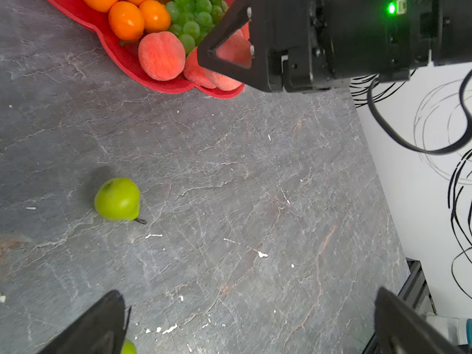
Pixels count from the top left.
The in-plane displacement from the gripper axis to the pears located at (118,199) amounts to 0.10 metres left and 0.04 metres down.
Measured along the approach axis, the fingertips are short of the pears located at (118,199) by 0.11 metres.
